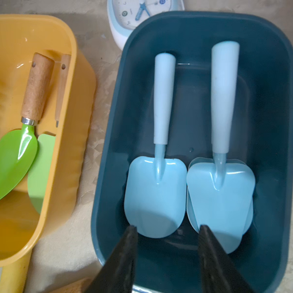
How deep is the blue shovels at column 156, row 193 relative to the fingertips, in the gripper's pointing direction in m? 0.087 m
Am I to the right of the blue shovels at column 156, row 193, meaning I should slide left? yep
